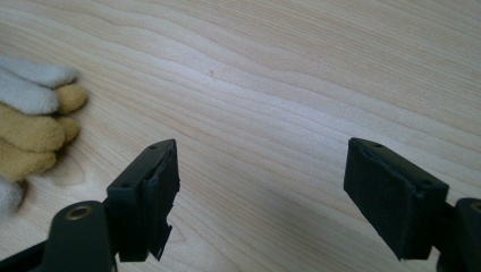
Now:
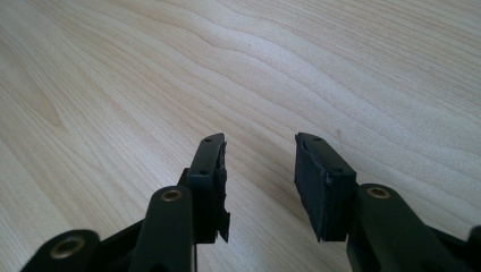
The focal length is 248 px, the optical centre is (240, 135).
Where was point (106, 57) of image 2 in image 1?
[15, 42]
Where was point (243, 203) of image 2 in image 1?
[143, 134]
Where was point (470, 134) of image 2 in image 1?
[296, 61]
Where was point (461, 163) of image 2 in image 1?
[292, 80]
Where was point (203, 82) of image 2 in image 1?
[107, 51]
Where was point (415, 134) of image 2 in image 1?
[263, 66]
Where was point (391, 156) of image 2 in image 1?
[249, 83]
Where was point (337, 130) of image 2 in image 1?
[211, 71]
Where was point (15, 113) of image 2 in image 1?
out of view
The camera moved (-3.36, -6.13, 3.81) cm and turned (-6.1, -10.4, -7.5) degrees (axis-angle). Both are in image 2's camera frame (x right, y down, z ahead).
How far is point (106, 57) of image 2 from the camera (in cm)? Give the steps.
In image 1: (15, 42)
Lens distortion: small
Corrected for the turn = (15, 42) rotated by (6.1, 10.4, 7.5) degrees = (92, 1)
Parallax in y = 1 − 57 = -56 px
Pixels from centre = 1 − 135 = -134 px
Depth = (focal length × move down − pixels from centre × move ahead) ÷ parallax = (248 × (-6.13) − (-134) × 3.81) ÷ (-56) = (-1520.24 − (-510.54)) ÷ (-56) = -1009.7 ÷ (-56) = 18.0 cm
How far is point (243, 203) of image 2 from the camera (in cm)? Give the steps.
In image 1: (143, 134)
Lens distortion: small
Corrected for the turn = (143, 134) rotated by (6.1, 10.4, 7.5) degrees = (194, 99)
Parallax in y = 99 − 203 = -104 px
Pixels from centre = 99 − 135 = -36 px
Depth = (focal length × move down − pixels from centre × move ahead) ÷ parallax = (248 × (-6.13) − (-36) × 3.81) ÷ (-104) = (-1520.24 − (-137.16)) ÷ (-104) = -1383.08 ÷ (-104) = 13.3 cm
